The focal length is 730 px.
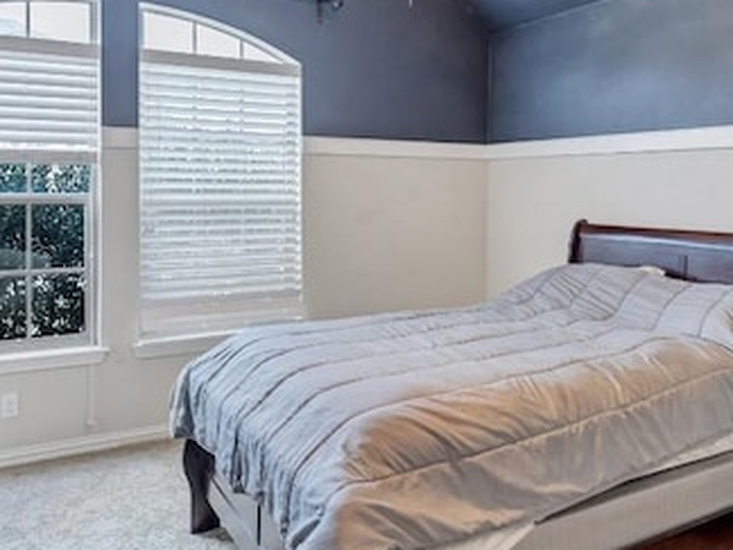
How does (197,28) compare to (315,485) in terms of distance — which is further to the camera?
(197,28)

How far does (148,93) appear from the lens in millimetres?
4210

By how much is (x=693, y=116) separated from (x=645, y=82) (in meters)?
0.40

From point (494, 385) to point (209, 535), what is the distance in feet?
5.00

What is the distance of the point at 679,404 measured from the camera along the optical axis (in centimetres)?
239

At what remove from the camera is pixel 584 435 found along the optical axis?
87.2 inches

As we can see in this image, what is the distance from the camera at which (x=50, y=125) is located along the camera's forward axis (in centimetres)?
405

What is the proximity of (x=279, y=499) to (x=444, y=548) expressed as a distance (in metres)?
0.48

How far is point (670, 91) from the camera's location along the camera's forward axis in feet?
12.1

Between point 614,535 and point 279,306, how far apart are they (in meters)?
2.76

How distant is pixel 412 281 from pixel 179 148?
1.72m

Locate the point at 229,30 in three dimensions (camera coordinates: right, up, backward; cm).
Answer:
(-78, 143, -436)

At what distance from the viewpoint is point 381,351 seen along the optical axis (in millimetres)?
2756

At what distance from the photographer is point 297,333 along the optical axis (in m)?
3.07

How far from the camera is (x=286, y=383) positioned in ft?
8.18

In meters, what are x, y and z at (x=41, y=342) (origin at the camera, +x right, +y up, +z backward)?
(-1.64, -0.32, -4.22)

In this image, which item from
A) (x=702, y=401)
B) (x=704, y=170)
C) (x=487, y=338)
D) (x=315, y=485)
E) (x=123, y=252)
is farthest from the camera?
(x=123, y=252)

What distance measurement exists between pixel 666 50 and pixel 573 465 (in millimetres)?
2567

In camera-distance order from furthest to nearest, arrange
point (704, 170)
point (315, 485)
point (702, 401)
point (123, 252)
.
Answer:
1. point (123, 252)
2. point (704, 170)
3. point (702, 401)
4. point (315, 485)

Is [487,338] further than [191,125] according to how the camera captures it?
No

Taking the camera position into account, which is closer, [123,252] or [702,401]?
[702,401]

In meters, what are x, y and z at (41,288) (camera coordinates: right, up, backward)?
(-1.65, -0.05, -4.21)

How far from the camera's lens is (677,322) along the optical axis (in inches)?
113
